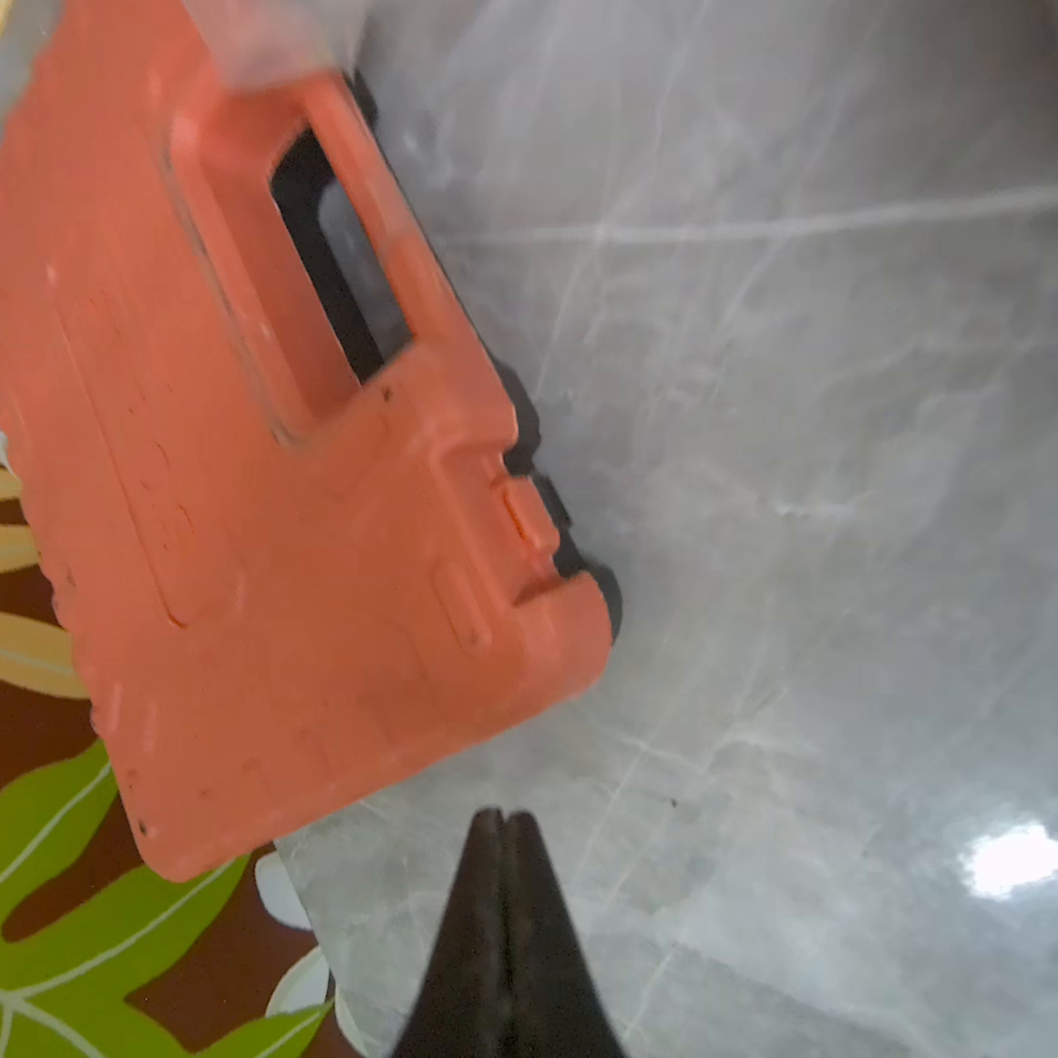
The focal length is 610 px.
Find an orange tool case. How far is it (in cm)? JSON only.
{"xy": [324, 611], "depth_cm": 16.3}
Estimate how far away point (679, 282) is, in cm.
16.8
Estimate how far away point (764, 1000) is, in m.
0.169
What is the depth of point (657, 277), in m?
0.171
